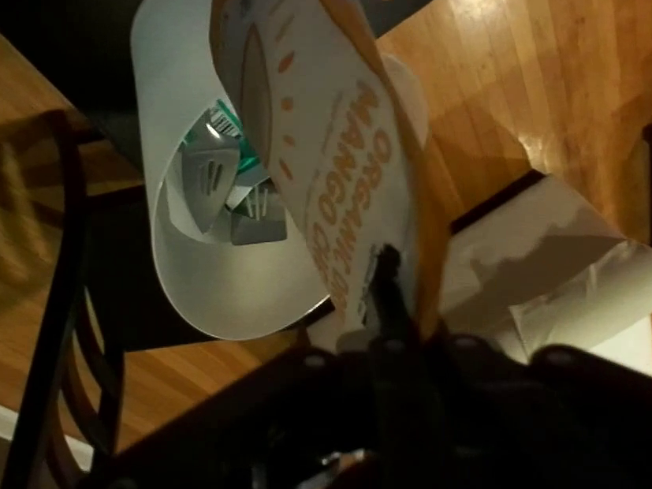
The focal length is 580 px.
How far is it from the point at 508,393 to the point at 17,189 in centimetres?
157.4

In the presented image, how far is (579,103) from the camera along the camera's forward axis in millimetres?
2158

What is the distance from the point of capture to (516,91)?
2.007m

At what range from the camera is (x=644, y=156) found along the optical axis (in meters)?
2.508

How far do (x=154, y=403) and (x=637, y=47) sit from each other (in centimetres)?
217.2

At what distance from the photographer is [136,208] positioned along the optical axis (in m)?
1.208

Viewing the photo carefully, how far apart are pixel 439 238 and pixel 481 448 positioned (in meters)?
0.061

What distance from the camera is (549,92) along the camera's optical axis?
2.067 metres

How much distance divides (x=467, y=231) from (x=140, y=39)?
1837 mm

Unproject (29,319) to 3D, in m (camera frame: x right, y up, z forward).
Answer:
(-0.890, -0.227, 1.691)

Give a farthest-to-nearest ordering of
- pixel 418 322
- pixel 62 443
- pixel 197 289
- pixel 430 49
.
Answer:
pixel 430 49 → pixel 62 443 → pixel 197 289 → pixel 418 322

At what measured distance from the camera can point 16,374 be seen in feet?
5.898

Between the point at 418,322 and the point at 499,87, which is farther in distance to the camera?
the point at 499,87

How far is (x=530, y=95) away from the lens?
80.60 inches

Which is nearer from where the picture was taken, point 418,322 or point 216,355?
point 418,322

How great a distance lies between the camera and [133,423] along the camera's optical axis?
2.208 metres

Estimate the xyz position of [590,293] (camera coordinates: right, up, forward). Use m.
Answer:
(0.775, -0.144, 1.742)

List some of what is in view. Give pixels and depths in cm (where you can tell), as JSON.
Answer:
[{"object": "pack", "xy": [333, 142]}, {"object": "translucent container", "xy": [230, 301], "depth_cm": 52.0}]
